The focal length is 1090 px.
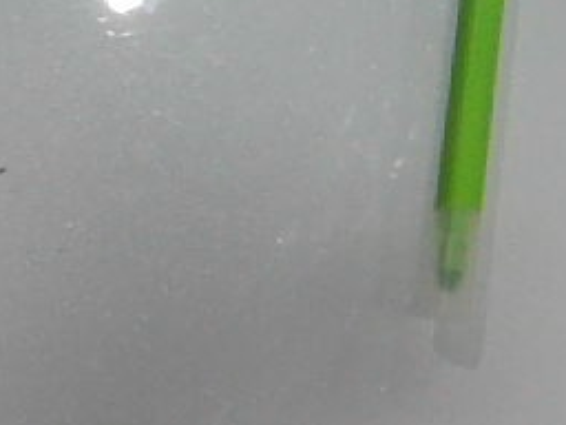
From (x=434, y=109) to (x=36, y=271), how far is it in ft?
0.463

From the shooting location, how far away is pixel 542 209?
0.354 metres

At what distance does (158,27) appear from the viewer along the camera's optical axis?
38.6 cm

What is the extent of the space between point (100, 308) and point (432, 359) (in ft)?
0.352

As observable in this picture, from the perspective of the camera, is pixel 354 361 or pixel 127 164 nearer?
pixel 354 361

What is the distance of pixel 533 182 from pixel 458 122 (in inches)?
1.28

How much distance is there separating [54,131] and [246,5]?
78 mm

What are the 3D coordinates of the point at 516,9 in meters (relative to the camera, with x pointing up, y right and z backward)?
(0.071, 0.082, -0.378)

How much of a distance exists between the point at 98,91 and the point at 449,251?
0.131 m

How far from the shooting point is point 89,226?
1.201 feet

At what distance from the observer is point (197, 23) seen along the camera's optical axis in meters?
0.386

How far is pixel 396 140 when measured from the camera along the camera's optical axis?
366mm

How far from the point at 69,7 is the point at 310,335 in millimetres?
144

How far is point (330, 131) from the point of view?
36.9 cm

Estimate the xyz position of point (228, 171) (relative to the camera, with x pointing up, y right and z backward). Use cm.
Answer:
(1.4, -1.8, -36.8)

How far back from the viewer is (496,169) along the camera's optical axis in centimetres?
36.0

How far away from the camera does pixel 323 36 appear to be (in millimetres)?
380

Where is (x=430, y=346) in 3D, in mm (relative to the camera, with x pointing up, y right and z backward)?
(-43, 47, -344)

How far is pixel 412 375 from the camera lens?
0.341 m

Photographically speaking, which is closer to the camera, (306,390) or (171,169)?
(306,390)
